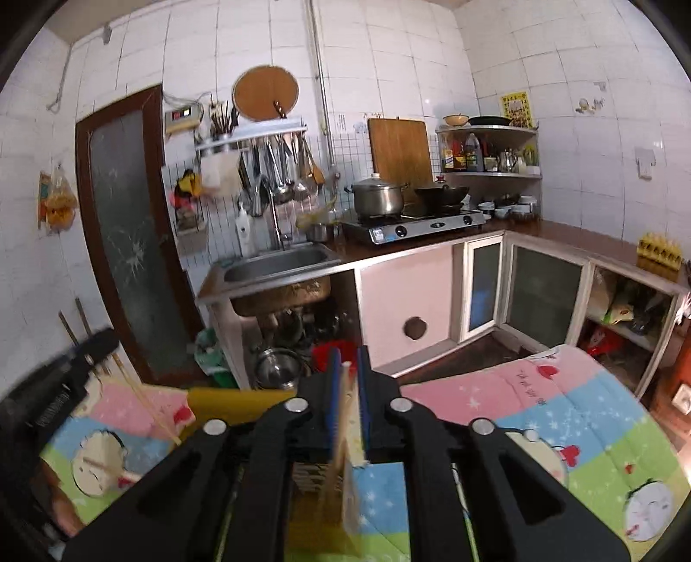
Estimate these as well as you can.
pixel (179, 152) observed depth: 1097 mm.
pixel (138, 423) observed depth: 302 mm.
pixel (506, 332) observed depth: 1395 mm.
